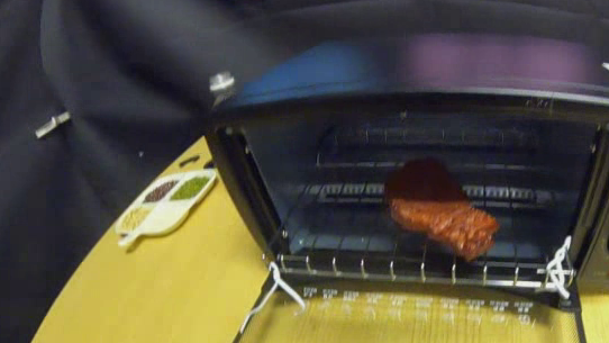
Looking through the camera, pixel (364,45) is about 13 in away.
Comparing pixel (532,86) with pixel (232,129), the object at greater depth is pixel (232,129).
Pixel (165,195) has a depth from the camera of 23 in.
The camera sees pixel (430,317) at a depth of 10 in.
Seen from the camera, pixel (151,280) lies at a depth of 16 in.
